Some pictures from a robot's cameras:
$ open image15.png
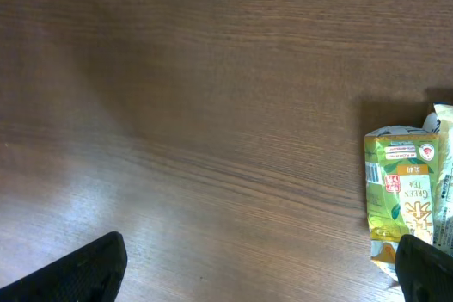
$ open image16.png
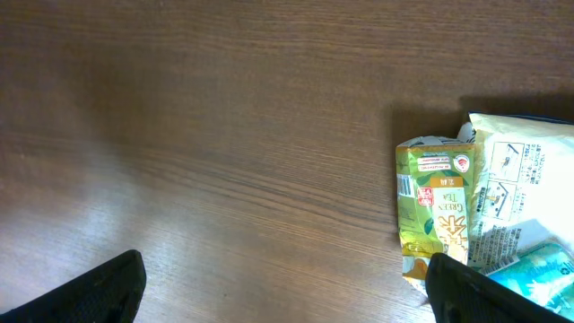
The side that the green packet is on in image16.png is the right.
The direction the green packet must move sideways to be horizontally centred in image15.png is left.
